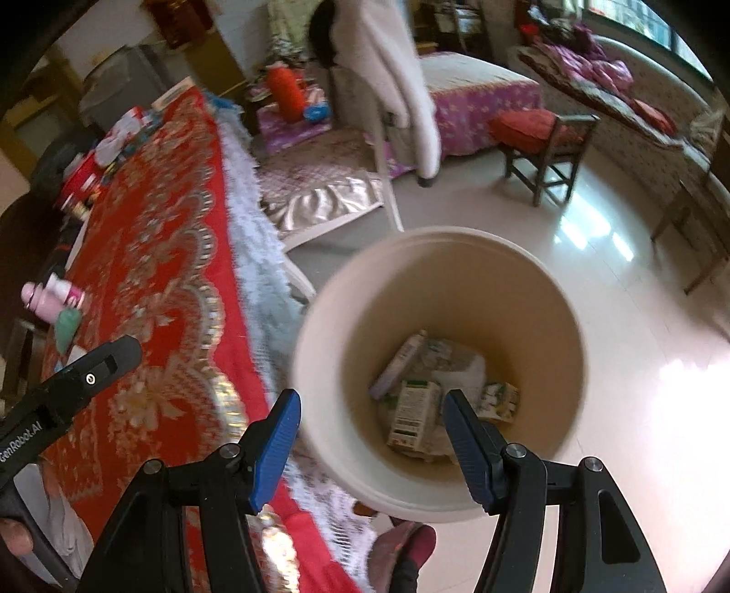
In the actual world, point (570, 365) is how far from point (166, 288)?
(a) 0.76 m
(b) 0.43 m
(b) 0.43 m
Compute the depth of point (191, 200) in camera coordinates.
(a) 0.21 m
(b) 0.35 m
(b) 0.35 m
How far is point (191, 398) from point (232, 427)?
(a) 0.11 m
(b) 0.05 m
(b) 0.05 m
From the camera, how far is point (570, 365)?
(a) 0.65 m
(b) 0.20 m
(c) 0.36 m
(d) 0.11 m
(b) 0.20 m
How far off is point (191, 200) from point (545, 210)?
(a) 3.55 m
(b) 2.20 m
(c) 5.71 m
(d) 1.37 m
(d) 1.37 m
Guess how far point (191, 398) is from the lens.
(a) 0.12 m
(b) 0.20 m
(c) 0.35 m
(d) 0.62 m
(b) 0.20 m
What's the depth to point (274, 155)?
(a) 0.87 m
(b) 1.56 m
(a) 0.87 m
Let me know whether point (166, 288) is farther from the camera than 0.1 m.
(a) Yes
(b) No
(a) Yes
